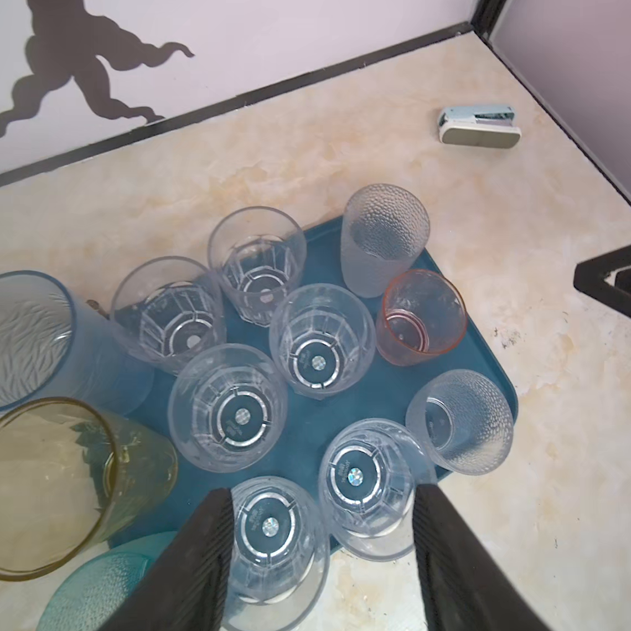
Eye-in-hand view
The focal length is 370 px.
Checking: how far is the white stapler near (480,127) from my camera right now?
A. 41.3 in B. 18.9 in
B.

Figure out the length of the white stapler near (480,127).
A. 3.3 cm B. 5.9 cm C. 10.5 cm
C.

